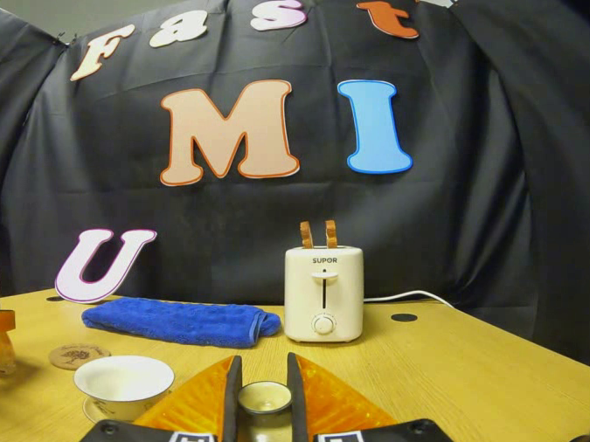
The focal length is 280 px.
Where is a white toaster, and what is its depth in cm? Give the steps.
Position in the image: (323, 279)
Edge pixels: (284, 293), (363, 293)
Size in pixels = 363 - 284 = 79 px
Physical size: about 13.3 cm
Distance from the camera = focal length * physical size / size in pixels = 280 * 13.3 / 79 = 47.1 cm
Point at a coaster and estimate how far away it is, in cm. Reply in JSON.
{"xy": [71, 355], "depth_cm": 31.8}
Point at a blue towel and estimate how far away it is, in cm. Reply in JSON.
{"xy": [211, 325], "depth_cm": 47.6}
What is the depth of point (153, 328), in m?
0.464
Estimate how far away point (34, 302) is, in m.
0.597
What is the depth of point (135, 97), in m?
0.796
